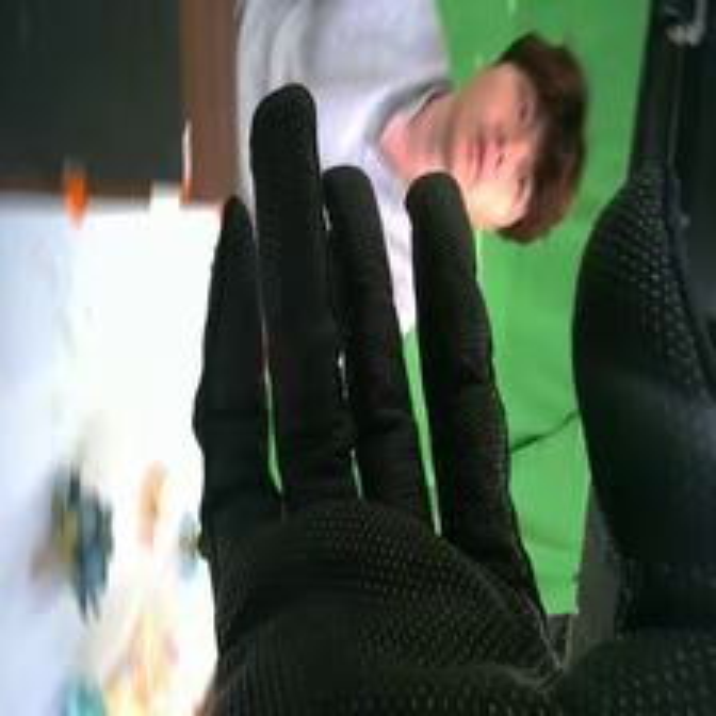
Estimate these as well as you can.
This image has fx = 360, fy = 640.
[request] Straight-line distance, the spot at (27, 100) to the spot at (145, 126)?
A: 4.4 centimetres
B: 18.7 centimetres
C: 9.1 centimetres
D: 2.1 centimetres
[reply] C
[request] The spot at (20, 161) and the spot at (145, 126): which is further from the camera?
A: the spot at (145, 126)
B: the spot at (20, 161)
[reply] A
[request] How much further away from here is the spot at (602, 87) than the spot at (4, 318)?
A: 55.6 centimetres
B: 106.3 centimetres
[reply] B
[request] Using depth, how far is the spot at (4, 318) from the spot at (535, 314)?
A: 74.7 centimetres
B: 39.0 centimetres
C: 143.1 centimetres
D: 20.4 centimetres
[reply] C
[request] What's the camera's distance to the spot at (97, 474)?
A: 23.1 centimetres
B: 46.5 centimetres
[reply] A
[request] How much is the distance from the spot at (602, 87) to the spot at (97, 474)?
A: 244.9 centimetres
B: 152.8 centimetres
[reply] B
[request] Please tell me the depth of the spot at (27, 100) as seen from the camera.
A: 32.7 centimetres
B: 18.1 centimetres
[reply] B
